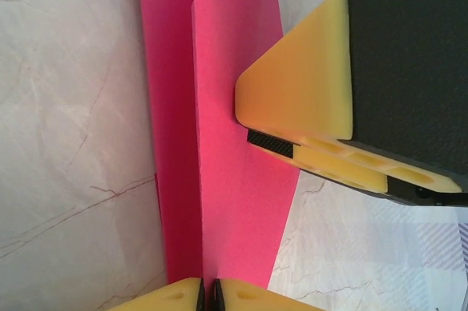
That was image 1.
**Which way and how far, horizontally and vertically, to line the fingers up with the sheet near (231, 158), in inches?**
0.3 to the right, 1.0 up

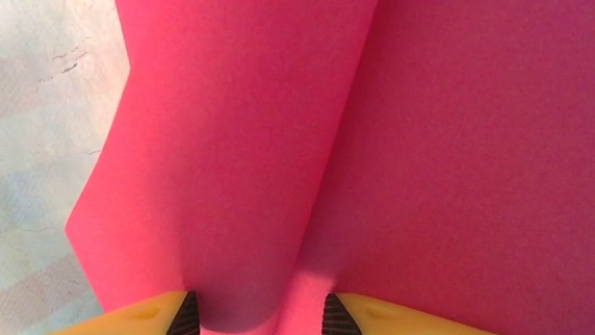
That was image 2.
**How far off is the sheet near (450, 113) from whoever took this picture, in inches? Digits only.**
2.5

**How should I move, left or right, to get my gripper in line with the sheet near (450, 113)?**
right

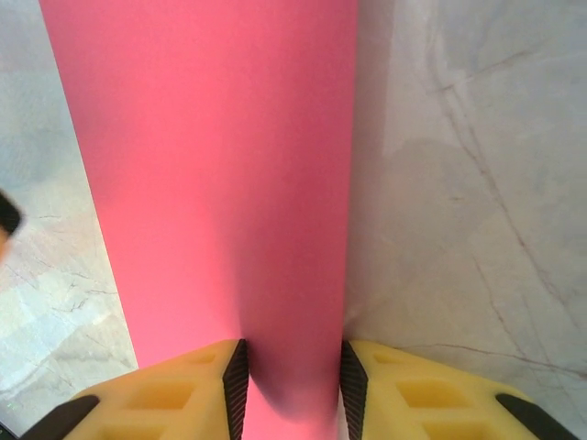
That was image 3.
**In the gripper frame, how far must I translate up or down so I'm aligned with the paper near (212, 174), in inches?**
1.8 up

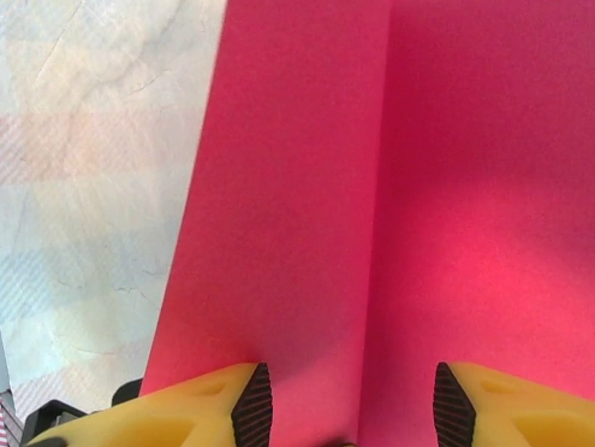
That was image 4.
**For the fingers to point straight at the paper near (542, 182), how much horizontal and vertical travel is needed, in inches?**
1.8 to the right, 1.1 up

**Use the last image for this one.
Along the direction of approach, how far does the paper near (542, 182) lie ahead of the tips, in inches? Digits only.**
1.3

